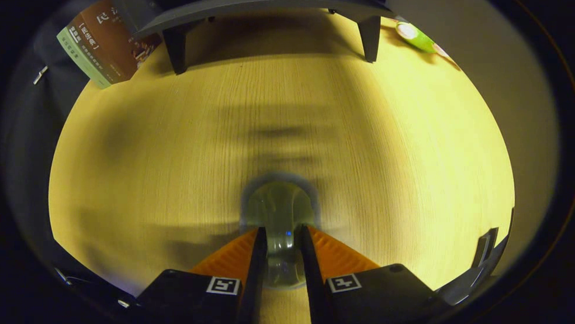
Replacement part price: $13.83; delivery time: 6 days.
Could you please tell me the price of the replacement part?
$13.83

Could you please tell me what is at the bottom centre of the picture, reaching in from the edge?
The gripper's fingers

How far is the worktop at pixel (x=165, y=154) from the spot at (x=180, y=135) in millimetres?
~30 millimeters

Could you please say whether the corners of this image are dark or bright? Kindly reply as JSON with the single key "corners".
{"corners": "dark"}

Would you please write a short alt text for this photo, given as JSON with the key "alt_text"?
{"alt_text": "Wide-angle view of a robot gripper holding a clear object above a wooden surface."}

